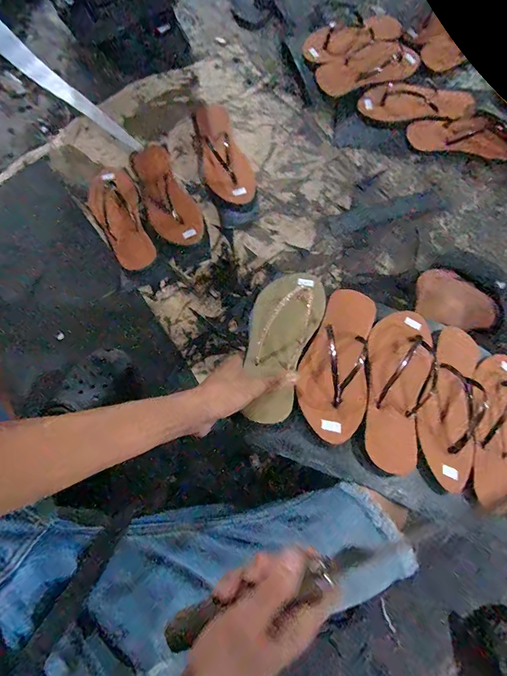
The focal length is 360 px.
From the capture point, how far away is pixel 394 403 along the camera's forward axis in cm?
46.9

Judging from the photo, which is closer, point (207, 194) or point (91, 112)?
point (207, 194)

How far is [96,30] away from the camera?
0.84 m

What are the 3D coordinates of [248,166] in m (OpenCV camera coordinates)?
(-0.010, -0.344, 0.719)

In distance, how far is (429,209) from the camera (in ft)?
2.35

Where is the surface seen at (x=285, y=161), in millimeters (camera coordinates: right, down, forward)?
(65, -355, 723)

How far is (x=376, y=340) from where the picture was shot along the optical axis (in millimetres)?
505

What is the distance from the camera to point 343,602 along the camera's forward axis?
1.237 feet

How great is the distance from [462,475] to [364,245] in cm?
41.5

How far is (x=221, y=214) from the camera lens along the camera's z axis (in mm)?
705

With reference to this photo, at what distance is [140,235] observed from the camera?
0.69 meters

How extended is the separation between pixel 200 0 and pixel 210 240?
622 mm

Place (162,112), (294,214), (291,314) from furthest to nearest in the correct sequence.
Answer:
(162,112) → (294,214) → (291,314)

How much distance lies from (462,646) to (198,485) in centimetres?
46.1

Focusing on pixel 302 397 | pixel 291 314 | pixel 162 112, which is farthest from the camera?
pixel 162 112

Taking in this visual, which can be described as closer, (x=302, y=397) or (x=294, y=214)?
(x=302, y=397)

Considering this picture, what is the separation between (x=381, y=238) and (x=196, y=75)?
1.781 feet

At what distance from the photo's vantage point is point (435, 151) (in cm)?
73.5

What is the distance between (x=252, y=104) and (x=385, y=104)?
0.897ft

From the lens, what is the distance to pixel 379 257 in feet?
2.20

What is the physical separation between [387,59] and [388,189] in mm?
260

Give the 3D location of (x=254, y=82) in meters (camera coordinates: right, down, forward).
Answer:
(0.003, -0.552, 0.777)

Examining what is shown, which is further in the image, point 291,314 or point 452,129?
point 452,129
